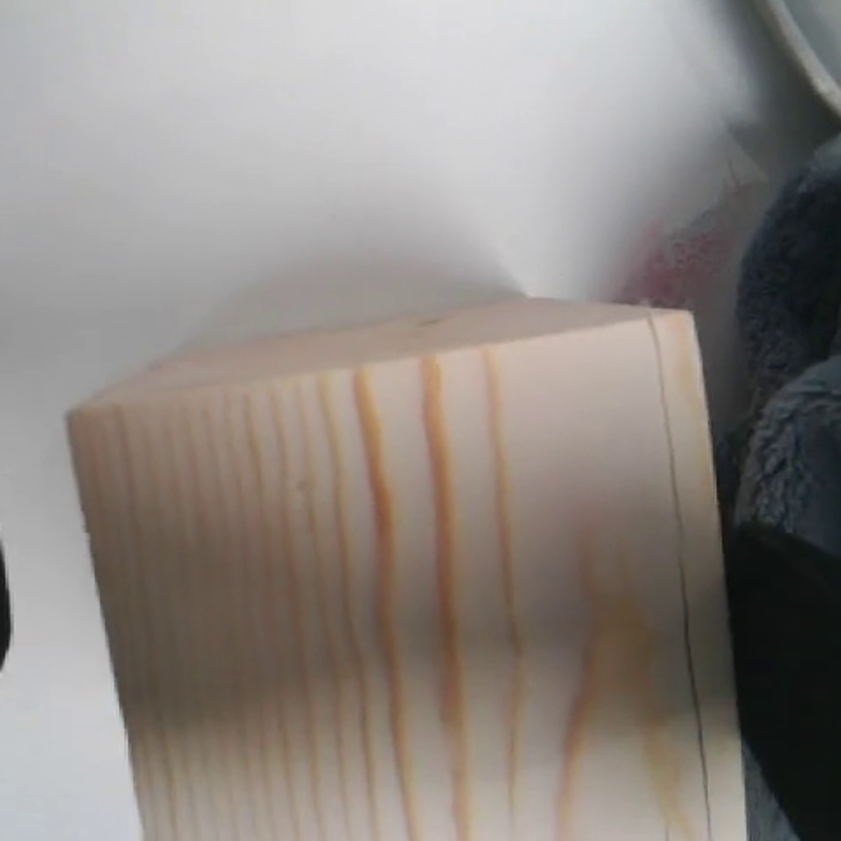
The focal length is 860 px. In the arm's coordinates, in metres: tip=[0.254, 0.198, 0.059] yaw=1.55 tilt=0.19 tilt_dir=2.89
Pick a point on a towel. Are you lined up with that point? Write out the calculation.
Towel: at (817, 463)
Where the gripper would land: (362, 628)
Error right in the image ≈ 0.083 m
Error up in the image ≈ 0.016 m
Image right, in the arm's axes = (cos(yaw), sin(yaw)) = (cos(1.55), sin(1.55)) = (0.021, 1.000)
Image up, in the arm's axes = (-sin(yaw), cos(yaw)) = (-1.000, 0.021)
Move = error right * image right + error up * image up = 0.083 * (0.021, 1.000) + 0.016 * (-1.000, 0.021) = (-0.014, 0.083) m
Goal = tip + move = (0.254, 0.198) + (-0.014, 0.083) = (0.240, 0.281) m
Length of the move = sqrt((-0.014)^2 + 0.083^2) = 0.084 m
Lined up (within 0.02 m)? 0.084 >= 0.02, so no
